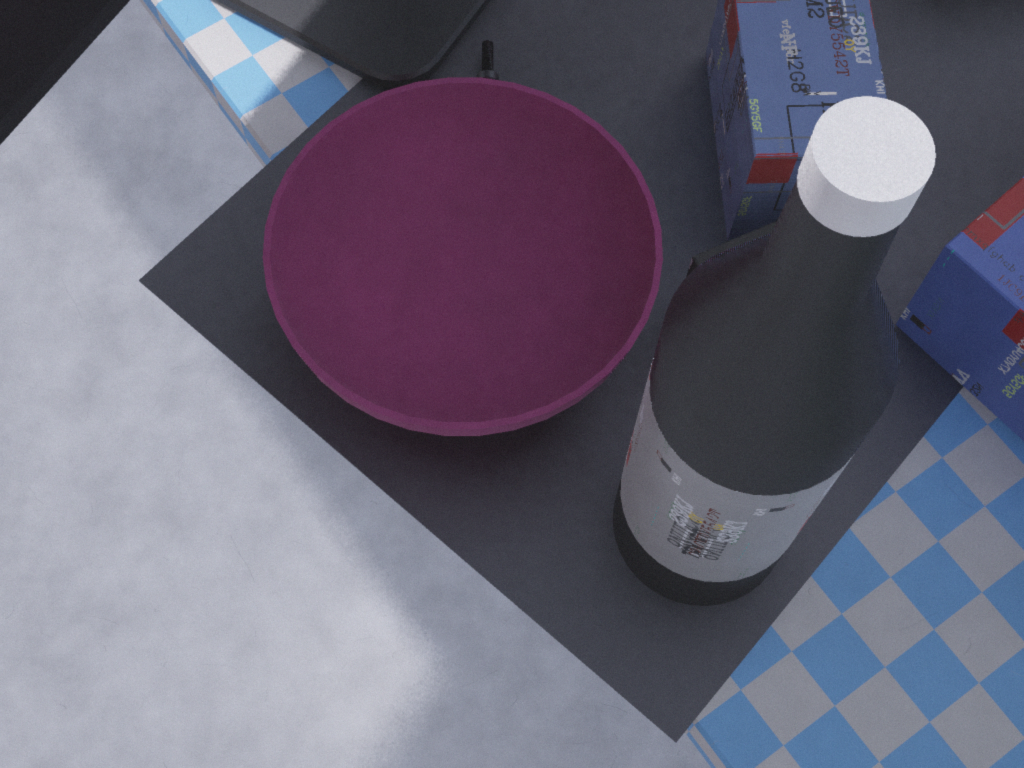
The segment joining the box at x=781, y=92 and the bolt at x=487, y=61 has a length of 16.0 cm.
The bolt at x=487, y=61 appears at a camera distance of 69.7 cm.
In camera coordinates, the box at x=781, y=92 has a depth of 61.2 cm.
Between the bowl at x=462, y=255 and the bottle at x=772, y=367, the one that lies farther from the camera is the bowl.
